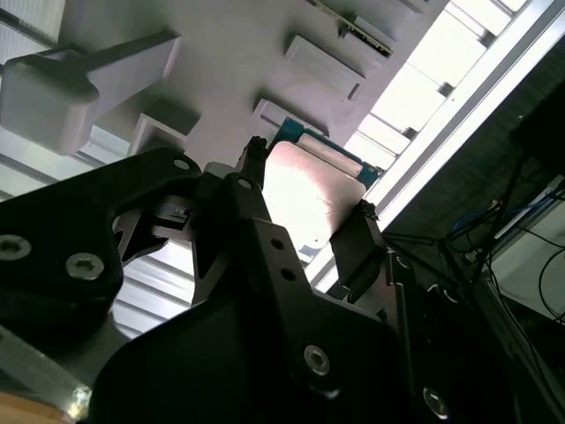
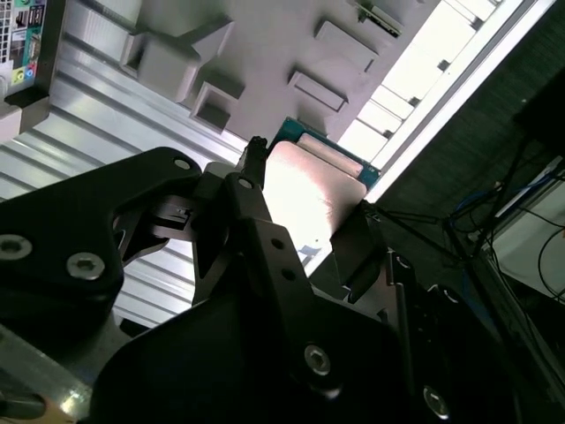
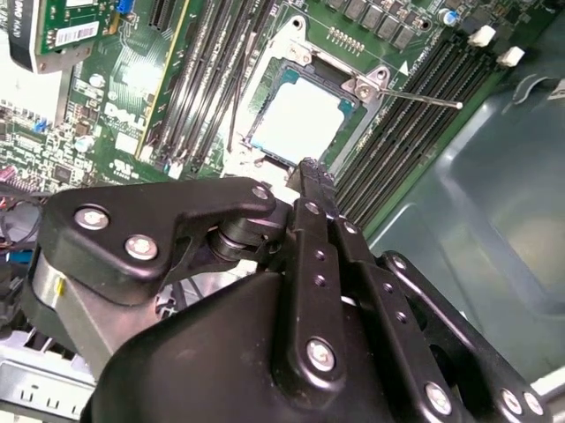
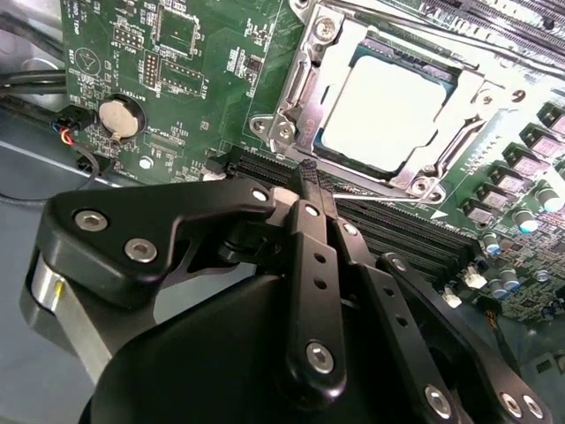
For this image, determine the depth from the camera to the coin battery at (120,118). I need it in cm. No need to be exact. 17cm.
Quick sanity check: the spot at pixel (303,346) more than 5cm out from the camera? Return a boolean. True
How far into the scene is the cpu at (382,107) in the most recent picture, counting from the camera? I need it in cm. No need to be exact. 14cm.
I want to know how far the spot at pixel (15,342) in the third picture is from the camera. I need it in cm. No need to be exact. 24cm.
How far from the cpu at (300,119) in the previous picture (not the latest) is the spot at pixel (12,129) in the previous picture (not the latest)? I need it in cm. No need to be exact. 19cm.
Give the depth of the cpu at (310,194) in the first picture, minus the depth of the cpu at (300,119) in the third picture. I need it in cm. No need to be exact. -6cm.
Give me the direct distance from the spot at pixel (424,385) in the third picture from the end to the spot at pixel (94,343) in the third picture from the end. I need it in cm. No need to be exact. 6cm.
